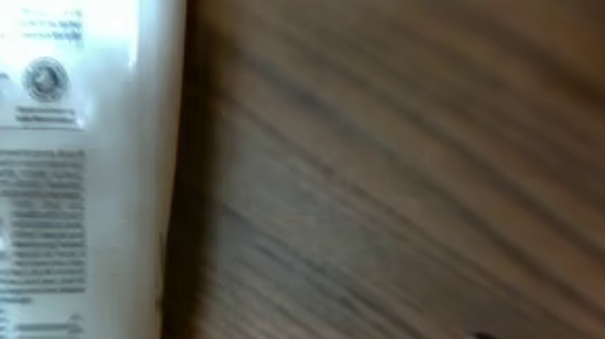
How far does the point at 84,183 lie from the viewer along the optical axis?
0.397 feet

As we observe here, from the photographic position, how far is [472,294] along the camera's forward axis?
5.84 inches

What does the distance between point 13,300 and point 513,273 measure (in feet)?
0.318

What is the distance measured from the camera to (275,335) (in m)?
0.165

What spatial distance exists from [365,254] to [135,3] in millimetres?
72

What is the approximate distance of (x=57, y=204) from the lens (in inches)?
4.76

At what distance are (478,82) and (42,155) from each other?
0.258 ft

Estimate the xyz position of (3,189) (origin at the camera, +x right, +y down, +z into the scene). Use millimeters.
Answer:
(-55, 4, 118)

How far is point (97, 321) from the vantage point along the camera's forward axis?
0.134 m

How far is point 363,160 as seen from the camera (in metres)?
0.140

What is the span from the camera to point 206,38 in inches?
5.30

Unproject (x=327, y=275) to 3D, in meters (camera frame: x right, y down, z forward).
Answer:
(0.005, 0.023, 0.154)

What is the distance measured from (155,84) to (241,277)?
2.25 inches

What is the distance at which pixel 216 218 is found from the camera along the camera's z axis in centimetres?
15.4

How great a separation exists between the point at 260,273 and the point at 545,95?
0.228 feet

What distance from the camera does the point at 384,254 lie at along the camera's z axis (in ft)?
0.487

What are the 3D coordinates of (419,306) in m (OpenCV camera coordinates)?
(0.023, 0.028, 0.152)

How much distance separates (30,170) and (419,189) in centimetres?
7.5
